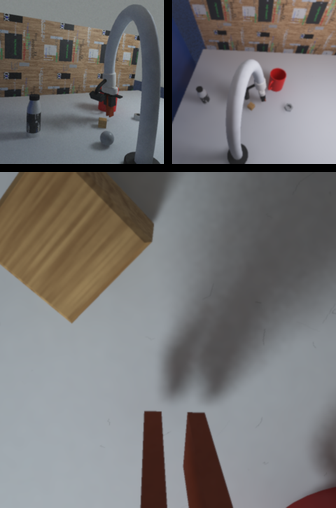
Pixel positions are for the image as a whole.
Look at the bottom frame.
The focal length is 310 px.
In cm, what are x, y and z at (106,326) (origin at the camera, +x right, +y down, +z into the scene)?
(-2.2, -0.5, 11.2)

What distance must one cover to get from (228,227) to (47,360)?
81mm

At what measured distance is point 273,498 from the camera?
6.29 inches

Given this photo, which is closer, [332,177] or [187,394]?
[332,177]

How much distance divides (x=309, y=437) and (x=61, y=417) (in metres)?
0.108

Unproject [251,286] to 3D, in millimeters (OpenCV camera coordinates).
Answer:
(28, -18, 106)

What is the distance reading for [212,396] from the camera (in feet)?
0.420

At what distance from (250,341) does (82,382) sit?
0.220 ft

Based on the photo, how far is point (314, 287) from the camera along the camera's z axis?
10.7cm

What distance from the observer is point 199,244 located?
99 mm

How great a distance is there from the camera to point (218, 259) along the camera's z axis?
10.1cm

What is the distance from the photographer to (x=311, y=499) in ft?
0.513

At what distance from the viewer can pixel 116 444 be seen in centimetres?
14.0

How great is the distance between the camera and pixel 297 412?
13.3 cm

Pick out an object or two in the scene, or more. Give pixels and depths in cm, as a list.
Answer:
- cube (65, 235): 6.8 cm

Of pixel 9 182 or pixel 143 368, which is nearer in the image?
pixel 9 182

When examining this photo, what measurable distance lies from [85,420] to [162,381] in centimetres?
3.9
